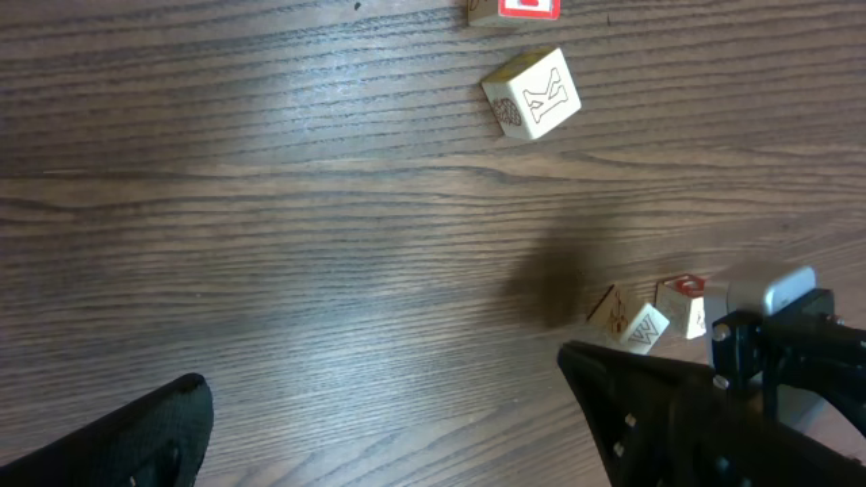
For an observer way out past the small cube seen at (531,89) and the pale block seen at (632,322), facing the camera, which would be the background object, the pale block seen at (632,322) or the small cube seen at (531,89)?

The small cube.

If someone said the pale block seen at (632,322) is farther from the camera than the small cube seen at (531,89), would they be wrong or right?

Right.

